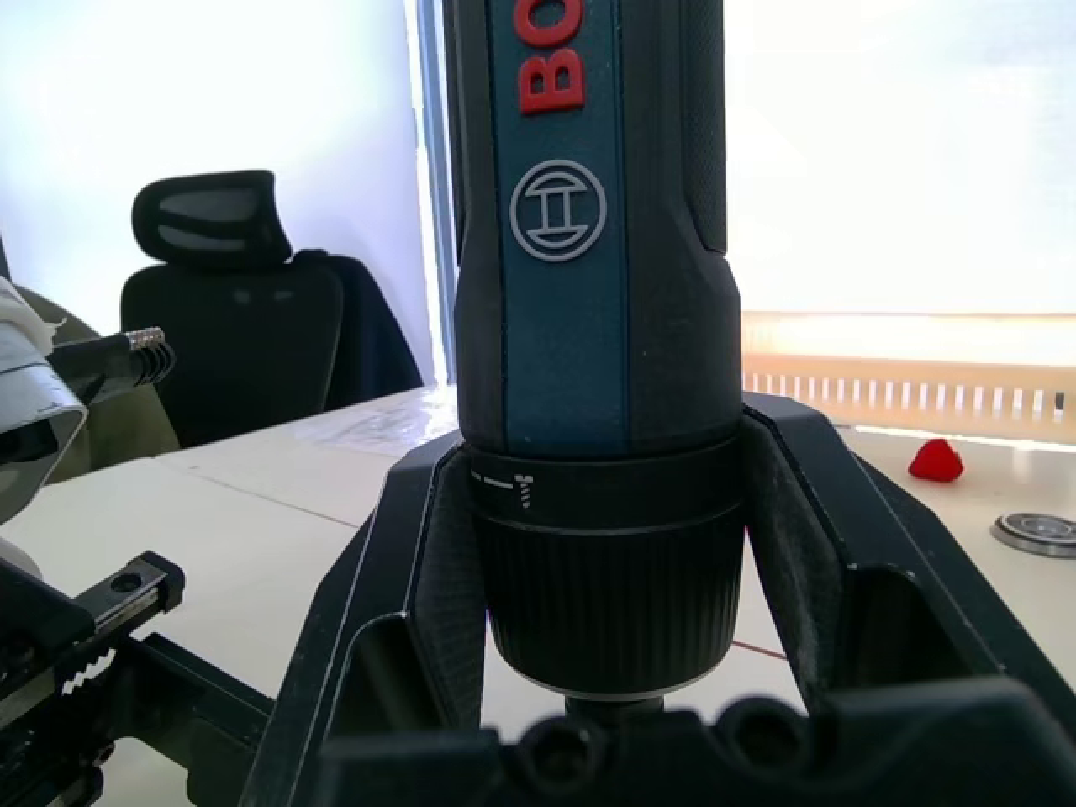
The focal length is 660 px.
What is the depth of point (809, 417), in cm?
8.1
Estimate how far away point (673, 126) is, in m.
0.075
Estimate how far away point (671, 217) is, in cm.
7.5
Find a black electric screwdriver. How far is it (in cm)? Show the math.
Location: (599, 303)
Edge pixels: (458, 362), (739, 353)
Size in pixels = √((739 − 458)² + (362 − 353)²) = 281 px
True size ≈ 3.5 cm
Depth = focal length × true size ÷ size in pixels = 660 × 3.5 ÷ 281 = 8.2 cm
